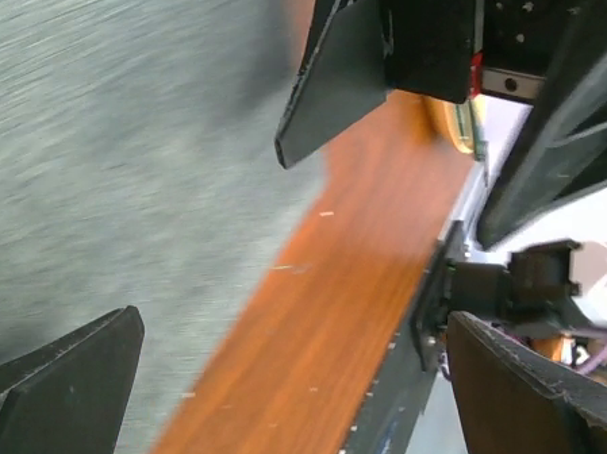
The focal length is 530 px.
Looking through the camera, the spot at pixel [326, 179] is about 0.34 m away.
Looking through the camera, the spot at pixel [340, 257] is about 0.36 m away.
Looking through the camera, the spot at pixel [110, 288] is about 0.18 m away.
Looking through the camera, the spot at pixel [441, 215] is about 0.59 m away.
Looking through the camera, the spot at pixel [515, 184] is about 0.15 m away.
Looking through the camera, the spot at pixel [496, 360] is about 0.11 m away.
